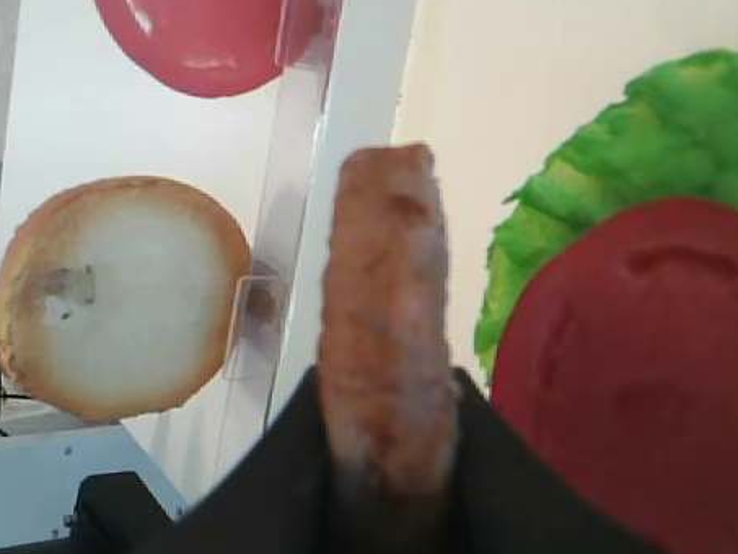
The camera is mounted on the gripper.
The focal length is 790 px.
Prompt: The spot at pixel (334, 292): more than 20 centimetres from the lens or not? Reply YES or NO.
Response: NO

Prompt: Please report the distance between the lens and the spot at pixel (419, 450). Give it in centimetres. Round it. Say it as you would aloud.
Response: Eight centimetres

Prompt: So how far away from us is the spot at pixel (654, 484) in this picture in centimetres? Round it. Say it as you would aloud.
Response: Fifteen centimetres

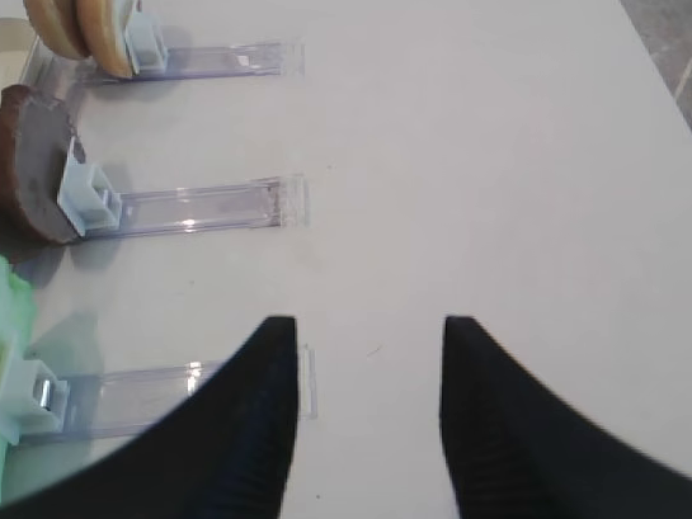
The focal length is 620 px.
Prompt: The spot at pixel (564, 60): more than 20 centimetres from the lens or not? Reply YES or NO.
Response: YES

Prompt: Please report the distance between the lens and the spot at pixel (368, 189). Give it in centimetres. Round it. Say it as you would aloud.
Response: Forty-one centimetres

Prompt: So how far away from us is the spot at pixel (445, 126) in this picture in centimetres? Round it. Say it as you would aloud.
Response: Forty-four centimetres

